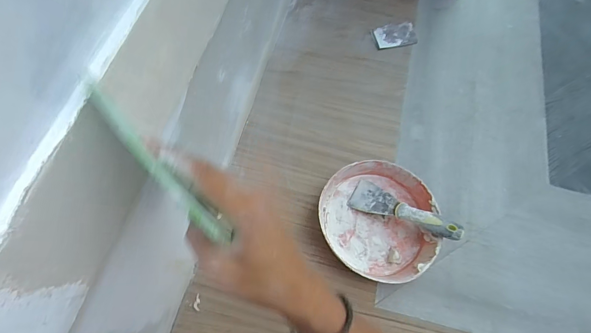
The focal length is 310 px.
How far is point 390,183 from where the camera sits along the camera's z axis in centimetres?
60.3

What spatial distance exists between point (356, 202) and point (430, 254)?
5.92 inches

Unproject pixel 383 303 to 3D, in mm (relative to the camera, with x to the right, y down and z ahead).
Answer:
(148, 230, 519)

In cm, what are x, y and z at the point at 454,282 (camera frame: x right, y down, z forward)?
(27.7, 20.2, 53.7)

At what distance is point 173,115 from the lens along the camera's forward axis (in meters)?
0.33

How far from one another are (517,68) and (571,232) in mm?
366

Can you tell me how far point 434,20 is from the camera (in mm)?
766

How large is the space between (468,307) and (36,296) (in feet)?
1.93

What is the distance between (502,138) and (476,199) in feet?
0.51

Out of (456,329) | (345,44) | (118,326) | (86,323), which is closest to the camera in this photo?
(86,323)

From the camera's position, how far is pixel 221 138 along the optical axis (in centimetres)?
51.0

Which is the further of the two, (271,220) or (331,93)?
(331,93)

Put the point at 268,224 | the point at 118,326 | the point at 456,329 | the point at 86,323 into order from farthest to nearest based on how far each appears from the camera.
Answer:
the point at 456,329 → the point at 118,326 → the point at 86,323 → the point at 268,224

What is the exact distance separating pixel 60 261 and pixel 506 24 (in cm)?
97.1

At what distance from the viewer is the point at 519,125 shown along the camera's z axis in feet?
2.13

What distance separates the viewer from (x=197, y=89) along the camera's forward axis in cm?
37.4

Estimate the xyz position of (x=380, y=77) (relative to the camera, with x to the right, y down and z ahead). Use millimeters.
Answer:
(191, -202, 699)

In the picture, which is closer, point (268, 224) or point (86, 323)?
point (268, 224)

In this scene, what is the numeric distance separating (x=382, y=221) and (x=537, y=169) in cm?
34.6

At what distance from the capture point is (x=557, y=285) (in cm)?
55.0

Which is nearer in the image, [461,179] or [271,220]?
[271,220]

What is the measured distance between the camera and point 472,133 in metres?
0.66

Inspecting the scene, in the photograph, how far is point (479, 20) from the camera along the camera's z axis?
760mm
